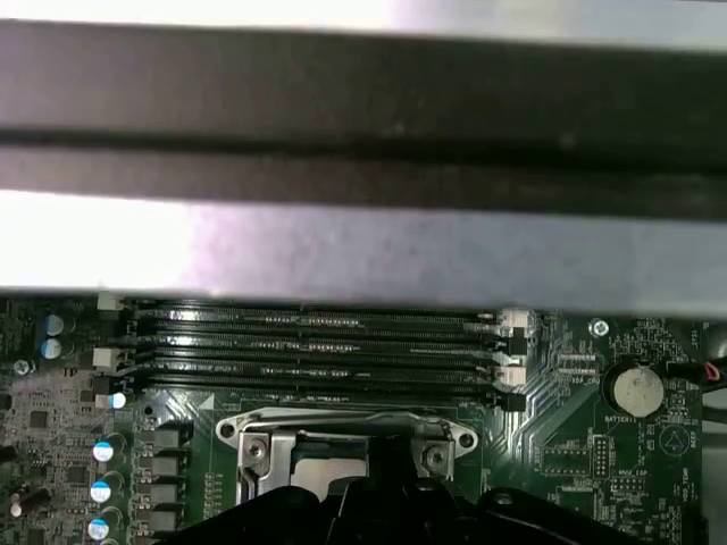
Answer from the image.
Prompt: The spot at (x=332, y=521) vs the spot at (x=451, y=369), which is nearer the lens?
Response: spot at (x=332, y=521)

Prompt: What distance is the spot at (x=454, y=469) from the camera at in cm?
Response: 18

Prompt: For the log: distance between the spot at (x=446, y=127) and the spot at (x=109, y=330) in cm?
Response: 17

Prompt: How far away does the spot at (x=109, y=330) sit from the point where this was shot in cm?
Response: 16

